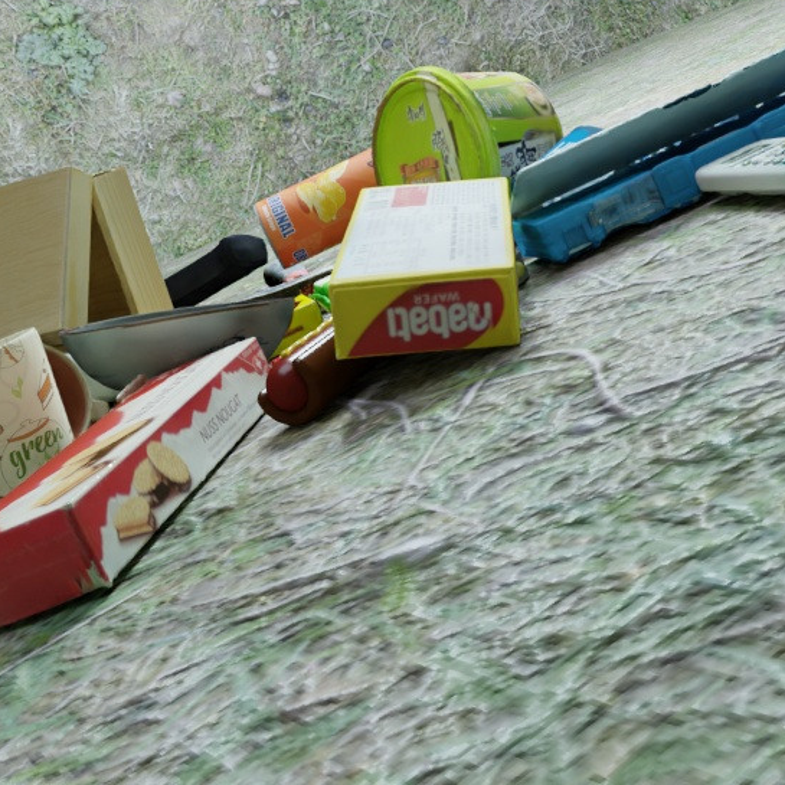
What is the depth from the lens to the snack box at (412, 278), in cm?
72.2
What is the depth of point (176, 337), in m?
0.821
